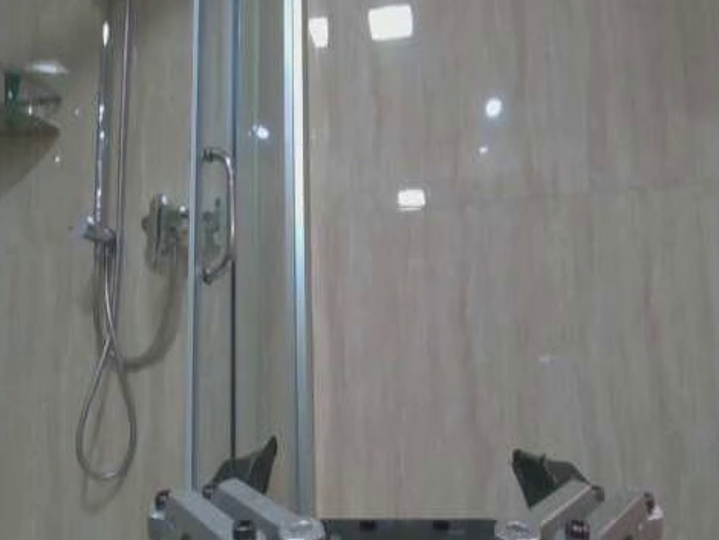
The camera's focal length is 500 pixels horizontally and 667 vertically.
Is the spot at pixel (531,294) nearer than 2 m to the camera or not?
yes
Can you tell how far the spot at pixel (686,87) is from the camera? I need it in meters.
about 1.103 m
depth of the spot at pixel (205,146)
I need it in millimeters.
about 752 mm
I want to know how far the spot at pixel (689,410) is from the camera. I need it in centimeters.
about 99.6 cm
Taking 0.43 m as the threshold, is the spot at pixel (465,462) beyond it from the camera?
yes
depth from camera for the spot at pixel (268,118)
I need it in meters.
about 1.024 m
